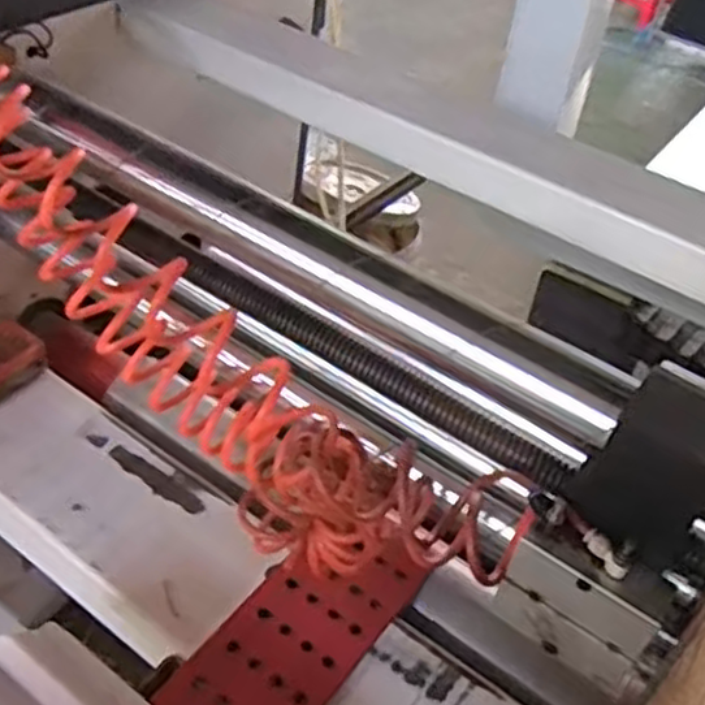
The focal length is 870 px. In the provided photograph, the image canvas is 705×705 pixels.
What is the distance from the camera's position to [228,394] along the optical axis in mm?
769

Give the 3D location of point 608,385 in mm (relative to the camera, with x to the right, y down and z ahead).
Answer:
(174, 22, 603)

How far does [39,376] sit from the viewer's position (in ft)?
3.274

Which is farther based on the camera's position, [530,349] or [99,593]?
[99,593]

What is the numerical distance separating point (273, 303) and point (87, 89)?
368mm

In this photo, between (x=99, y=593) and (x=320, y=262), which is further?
(x=99, y=593)

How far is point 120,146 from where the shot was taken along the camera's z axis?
77.9 cm

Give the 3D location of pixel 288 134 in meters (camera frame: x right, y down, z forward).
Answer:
(-0.103, -0.348, 1.366)

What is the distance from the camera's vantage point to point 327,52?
1.252 meters

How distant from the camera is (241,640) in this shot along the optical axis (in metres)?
0.790

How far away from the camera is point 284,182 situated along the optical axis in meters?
1.422

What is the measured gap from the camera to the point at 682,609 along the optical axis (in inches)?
23.49

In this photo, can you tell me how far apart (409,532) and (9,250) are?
0.626 meters

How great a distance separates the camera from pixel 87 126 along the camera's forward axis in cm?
78.8

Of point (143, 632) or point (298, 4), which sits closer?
point (143, 632)

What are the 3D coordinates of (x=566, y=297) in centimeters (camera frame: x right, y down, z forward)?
(37.2, -9.7, 152.8)

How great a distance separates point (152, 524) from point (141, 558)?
3.9 cm

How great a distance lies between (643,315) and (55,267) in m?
1.053

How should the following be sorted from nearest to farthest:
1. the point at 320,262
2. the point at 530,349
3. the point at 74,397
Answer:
the point at 530,349, the point at 320,262, the point at 74,397

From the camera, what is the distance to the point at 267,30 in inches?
47.02

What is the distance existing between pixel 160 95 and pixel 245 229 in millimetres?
470

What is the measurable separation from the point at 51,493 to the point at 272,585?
0.249 meters

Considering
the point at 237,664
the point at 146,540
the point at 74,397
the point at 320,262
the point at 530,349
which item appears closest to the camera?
the point at 530,349
